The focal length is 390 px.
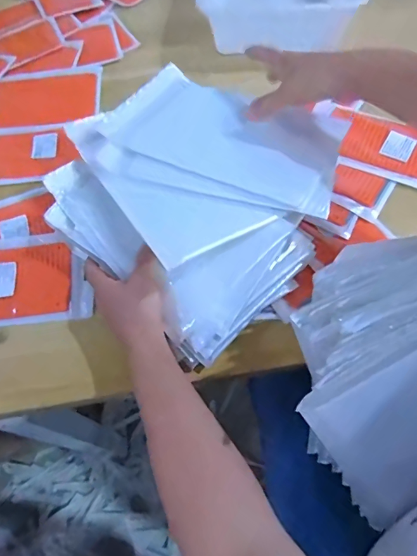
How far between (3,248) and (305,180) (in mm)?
397

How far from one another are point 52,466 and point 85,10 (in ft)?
3.525

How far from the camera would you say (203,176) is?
0.430 metres

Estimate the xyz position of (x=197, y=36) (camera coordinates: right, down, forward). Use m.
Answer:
(-0.021, -0.435, 0.711)

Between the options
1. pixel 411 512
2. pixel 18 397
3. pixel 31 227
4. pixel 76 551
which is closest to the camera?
pixel 411 512

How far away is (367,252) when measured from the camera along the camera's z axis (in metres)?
0.364

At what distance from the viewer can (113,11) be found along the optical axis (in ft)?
2.496

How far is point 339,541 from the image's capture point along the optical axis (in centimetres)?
40.5

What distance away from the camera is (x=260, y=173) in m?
0.431

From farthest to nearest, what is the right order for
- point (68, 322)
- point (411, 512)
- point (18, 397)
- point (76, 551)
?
1. point (76, 551)
2. point (68, 322)
3. point (18, 397)
4. point (411, 512)

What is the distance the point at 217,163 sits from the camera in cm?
44.4

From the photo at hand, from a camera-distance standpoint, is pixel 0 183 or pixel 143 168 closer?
pixel 143 168

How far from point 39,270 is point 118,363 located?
0.168 metres

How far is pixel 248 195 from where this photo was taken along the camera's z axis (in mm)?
414

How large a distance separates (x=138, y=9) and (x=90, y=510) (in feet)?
3.810

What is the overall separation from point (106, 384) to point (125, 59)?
0.609 m

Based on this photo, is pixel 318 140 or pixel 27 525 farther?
pixel 27 525

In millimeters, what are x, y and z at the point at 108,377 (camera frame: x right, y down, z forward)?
(-116, 114, 440)

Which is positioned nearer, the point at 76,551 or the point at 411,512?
the point at 411,512

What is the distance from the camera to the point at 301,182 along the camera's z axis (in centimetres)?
42.4

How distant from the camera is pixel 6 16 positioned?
0.816 m

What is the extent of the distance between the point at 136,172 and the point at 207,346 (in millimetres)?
209

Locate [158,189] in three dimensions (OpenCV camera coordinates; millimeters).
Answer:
(-55, -97, 428)
